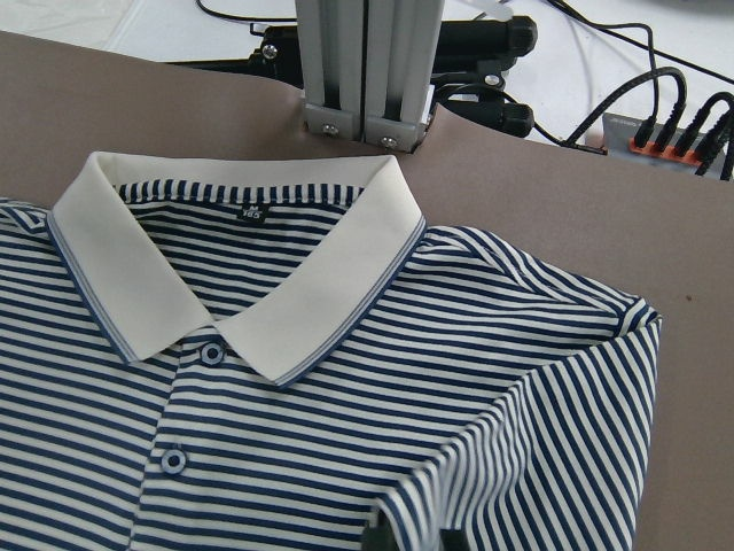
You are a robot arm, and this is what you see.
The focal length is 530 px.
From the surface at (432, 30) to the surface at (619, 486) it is 21.0 centimeters.
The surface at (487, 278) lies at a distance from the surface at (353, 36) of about 13.1 centimeters.
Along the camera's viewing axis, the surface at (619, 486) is 22.9 centimeters out.
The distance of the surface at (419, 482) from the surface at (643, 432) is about 11.5 centimeters.
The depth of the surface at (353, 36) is 23.3 centimeters.
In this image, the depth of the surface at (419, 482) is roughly 19.5 centimeters.
